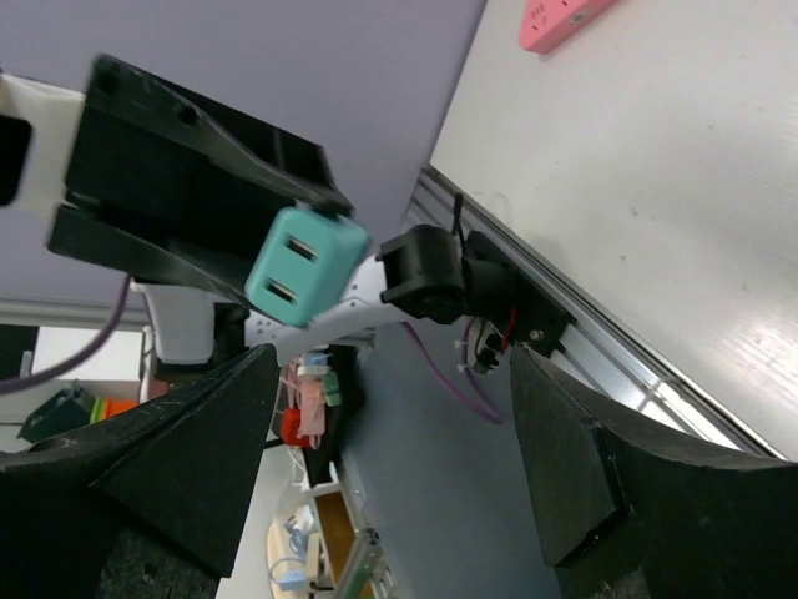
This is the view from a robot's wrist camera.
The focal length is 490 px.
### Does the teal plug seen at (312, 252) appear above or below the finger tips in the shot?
above

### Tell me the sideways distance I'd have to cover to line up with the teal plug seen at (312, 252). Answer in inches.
left: 1.2 in

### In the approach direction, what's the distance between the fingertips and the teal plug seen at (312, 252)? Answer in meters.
roughly 0.042 m

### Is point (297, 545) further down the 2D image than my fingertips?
yes

